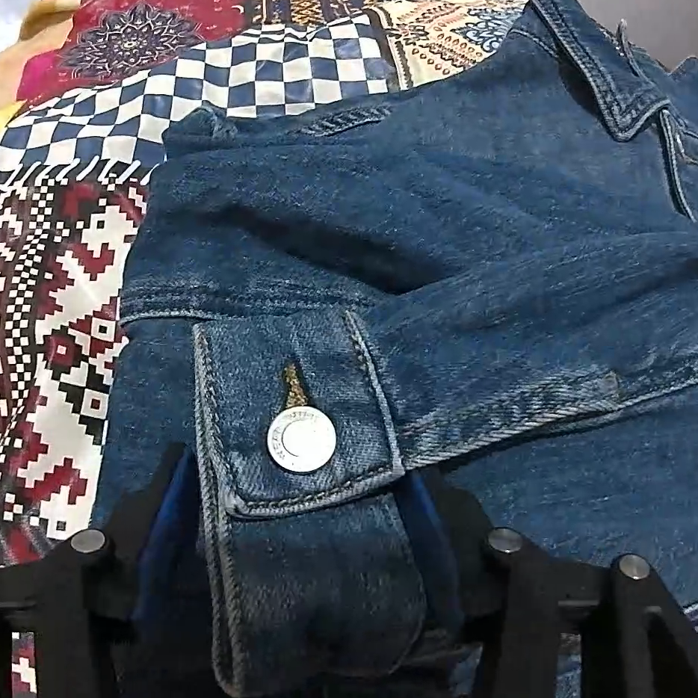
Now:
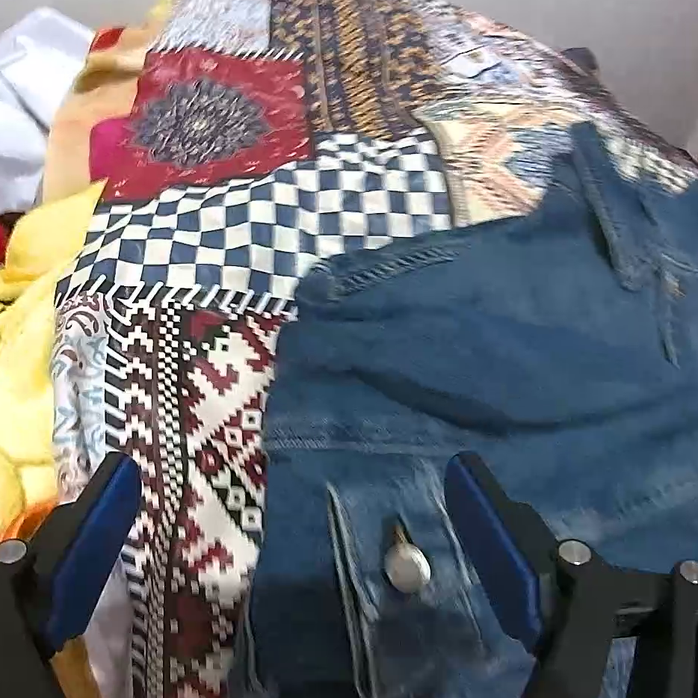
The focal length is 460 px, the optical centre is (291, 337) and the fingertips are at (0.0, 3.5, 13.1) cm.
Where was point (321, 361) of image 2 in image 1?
[187, 199]
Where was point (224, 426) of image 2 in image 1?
[92, 316]
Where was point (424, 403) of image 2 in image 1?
[338, 260]
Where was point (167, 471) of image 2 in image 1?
[13, 368]
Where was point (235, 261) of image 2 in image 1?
[122, 131]
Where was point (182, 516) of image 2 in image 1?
[22, 423]
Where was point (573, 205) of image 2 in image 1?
[540, 50]
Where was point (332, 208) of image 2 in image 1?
[245, 80]
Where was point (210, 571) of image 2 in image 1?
[56, 500]
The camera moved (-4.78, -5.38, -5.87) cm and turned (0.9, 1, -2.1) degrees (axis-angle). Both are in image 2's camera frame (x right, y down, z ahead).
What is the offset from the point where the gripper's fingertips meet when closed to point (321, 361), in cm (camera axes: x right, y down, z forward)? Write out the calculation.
Match in image 1: (187, 199)
Lens distortion: small
With the camera's turn undone = (187, 199) rotated by (-0.9, -1, 2.1) degrees = (184, 202)
Parallax in y = 202 − 361 = -159 px
Pixels from centre = 202 − 337 = -135 px
Depth = (focal length × move down − pixels from centre × move ahead) / parallax = (460 × (-5.38) − (-135) × (-5.87)) / (-159) = (-2474.8 − 792.45) / (-159) = -3267.25 / (-159) = 20.5 cm
Right of the camera = (x − centre x) × depth / focal length = (321 − 291) × 20.5 / 460 = 1.3 cm
Down from the camera = (y − centre y) × depth / focal length = (361 − 337) × 20.5 / 460 = 1.1 cm
From the fingertips = (right, down, depth) − fingertips = (1.3, 1.1, 20.5) − (0.0, 3.5, 13.1) = (1.3, -2.4, 7.4) cm
Is that point where the fingertips would close? no
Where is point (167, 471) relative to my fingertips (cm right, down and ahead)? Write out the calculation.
Match in image 1: (13, 368)
Lens distortion: too large to triangulate
Estimated depth ≈ 20.4 cm
Right of the camera ≈ -5.9 cm
Down from the camera ≈ 6.3 cm
From the fingertips = (right, down, depth) − fingertips = (-5.9, 6.3, 20.4) − (0.0, 3.5, 13.1) = (-5.9, 2.8, 7.3) cm
Is that point where the fingertips would close? no
